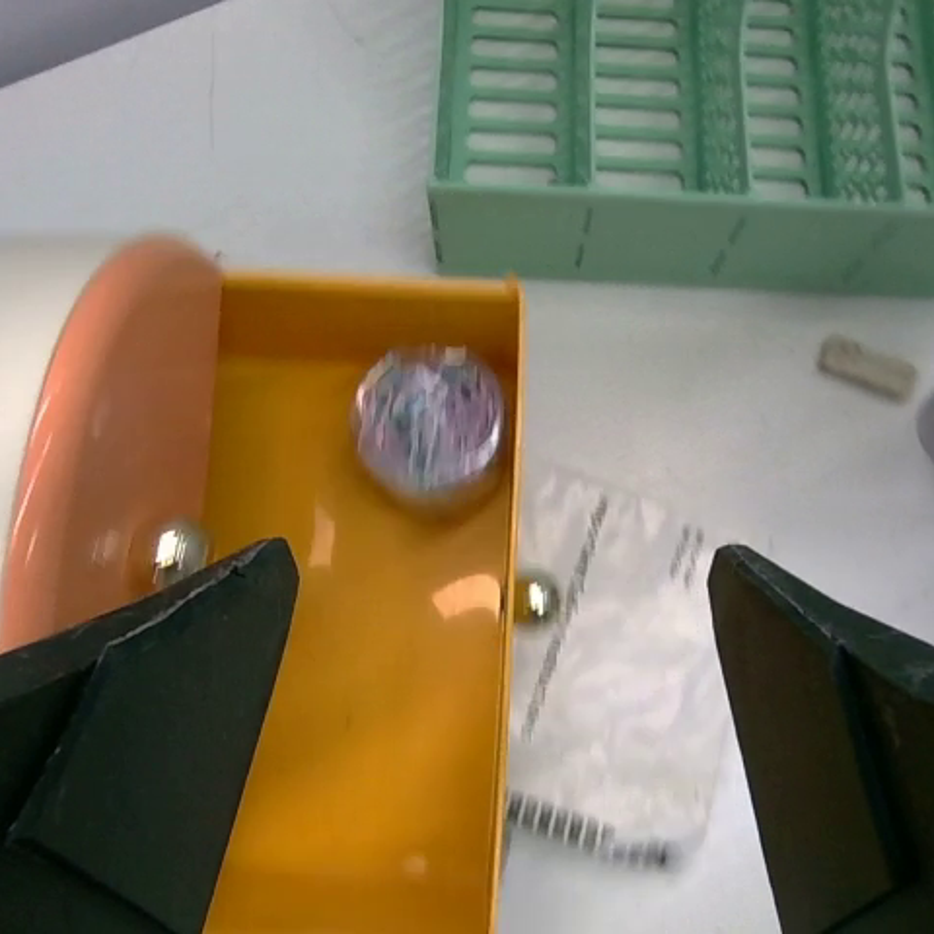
**The dirty eraser sits on which side of the fingers, left or right?**
Right

**What's the approach-axis offset to the dirty eraser from the fingertips?**
252 mm

